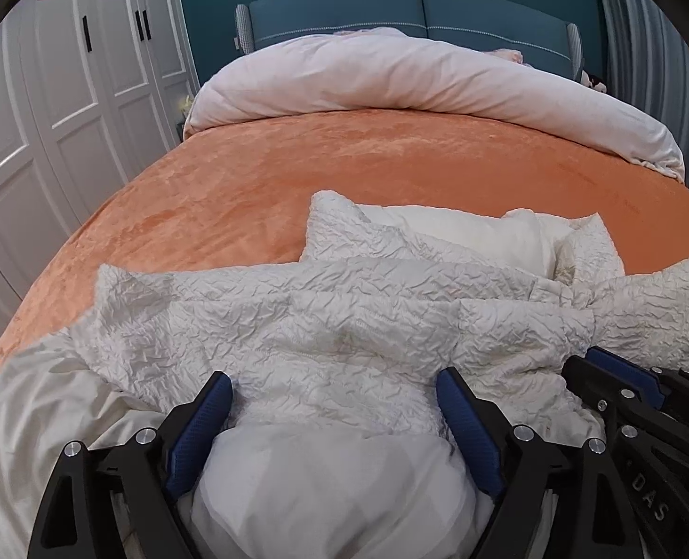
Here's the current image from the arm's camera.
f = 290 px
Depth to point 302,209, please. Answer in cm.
28.2 cm

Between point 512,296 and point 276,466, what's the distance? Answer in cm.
13.1 cm

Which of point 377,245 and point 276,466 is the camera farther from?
Point 377,245

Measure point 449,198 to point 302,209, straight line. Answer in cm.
15.0 cm

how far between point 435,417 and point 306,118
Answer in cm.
70.4 cm

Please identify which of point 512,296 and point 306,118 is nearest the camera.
Point 512,296

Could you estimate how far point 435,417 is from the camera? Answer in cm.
10.2 cm

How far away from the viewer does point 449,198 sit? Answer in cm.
27.9 cm

